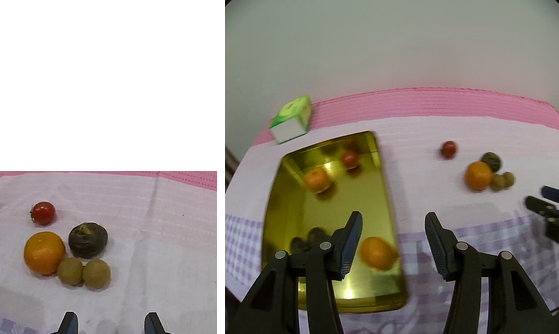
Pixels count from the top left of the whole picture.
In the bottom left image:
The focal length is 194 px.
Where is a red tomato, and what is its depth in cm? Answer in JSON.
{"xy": [43, 213], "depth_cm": 21.0}
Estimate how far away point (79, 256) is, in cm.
18.8
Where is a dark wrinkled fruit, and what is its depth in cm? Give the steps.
Position in the image: (87, 240)
Endpoints: (68, 241), (107, 241)
Apparent size = 107 - 68 = 39 px
Actual size ≈ 3.8 cm
Distance from the camera = focal length · actual size / apparent size = 194 · 3.8 / 39 = 18.9 cm
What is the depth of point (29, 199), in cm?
26.0
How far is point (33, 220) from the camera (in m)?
0.215
